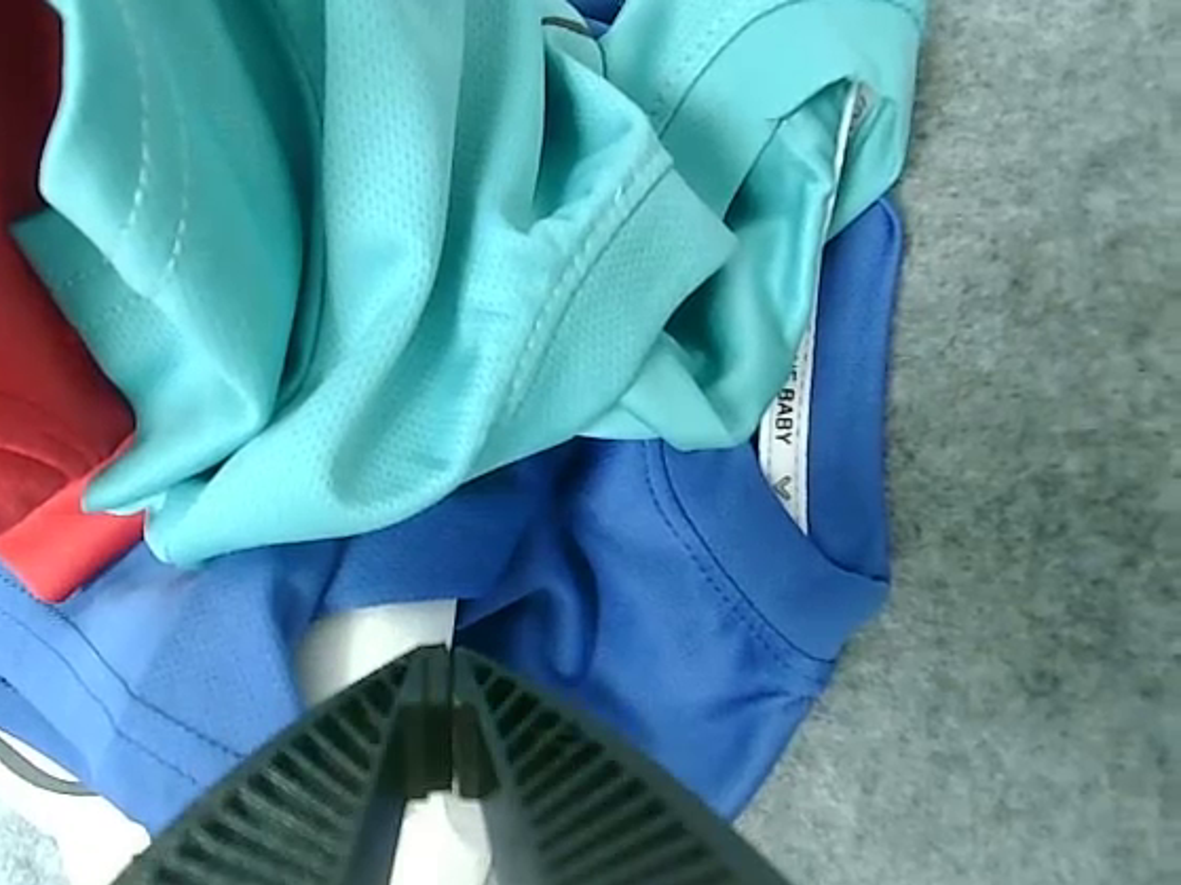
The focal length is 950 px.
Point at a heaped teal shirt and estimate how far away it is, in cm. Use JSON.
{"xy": [375, 252], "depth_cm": 14.0}
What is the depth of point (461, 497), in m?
0.178
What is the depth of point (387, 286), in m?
0.140
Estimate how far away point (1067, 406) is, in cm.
20.3
